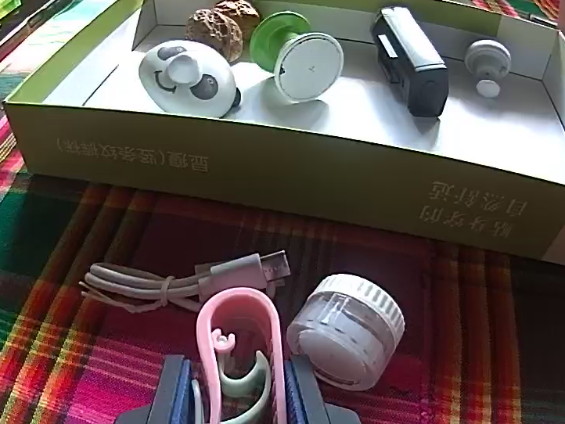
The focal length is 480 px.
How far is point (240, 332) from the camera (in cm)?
12.8
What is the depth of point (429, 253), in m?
0.155
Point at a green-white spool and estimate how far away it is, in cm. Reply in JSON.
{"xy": [296, 52], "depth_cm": 18.9}
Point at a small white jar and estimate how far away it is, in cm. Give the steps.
Position in the image: (343, 332)
Edge pixels: (305, 303), (390, 360)
Apparent span = sqrt((390 - 305)^2 + (360 - 303)^2) = 102 px
Physical span: about 2.6 cm
Distance = focal length * physical span / apparent span = 480 * 2.6 / 102 = 12.2 cm
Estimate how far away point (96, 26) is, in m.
0.210
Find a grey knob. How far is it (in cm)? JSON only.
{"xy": [486, 62], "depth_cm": 20.9}
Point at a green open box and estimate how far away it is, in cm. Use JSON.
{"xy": [312, 170], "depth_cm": 14.9}
